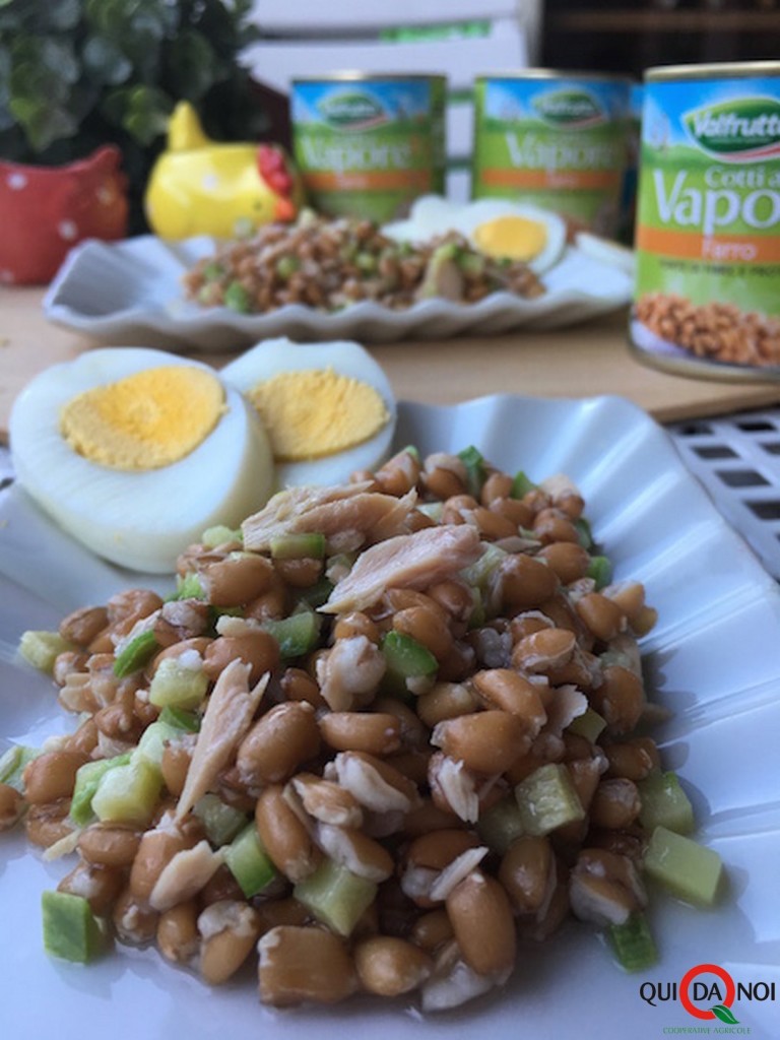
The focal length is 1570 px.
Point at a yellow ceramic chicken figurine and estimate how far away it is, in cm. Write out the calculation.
Pixel: (217, 184)
Edges: (150, 176), (301, 192)
Span in pixels = sqrt((301 - 150)^2 + (192 - 176)^2) = 152 px
Physical span: about 7.5 cm
Depth = focal length * physical span / span in pixels = 1570 * 7.5 / 152 = 77.5 cm
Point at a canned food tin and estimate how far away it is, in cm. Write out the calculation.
Pixel: (554, 143)
Edges: (476, 89), (622, 189)
Span in pixels = sqrt((622 - 476)^2 + (189 - 89)^2) = 177 px
Physical span: about 8.3 cm
Depth = focal length * physical span / span in pixels = 1570 * 8.3 / 177 = 73.6 cm
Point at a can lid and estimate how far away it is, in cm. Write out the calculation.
Pixel: (371, 77)
Edges: (294, 77), (445, 77)
Span in pixels = 445 - 294 = 151 px
Physical span: about 7.1 cm
Depth = focal length * physical span / span in pixels = 1570 * 7.1 / 151 = 73.8 cm
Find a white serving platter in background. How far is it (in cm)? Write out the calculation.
Pixel: (177, 322)
Edges: (44, 298), (622, 306)
Span in pixels = sqrt((622 - 44)^2 + (306 - 298)^2) = 578 px
Physical span: about 24.2 cm
Depth = focal length * physical span / span in pixels = 1570 * 24.2 / 578 = 65.7 cm
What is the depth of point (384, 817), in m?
0.397
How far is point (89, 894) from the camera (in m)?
0.396
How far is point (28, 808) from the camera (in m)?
0.416
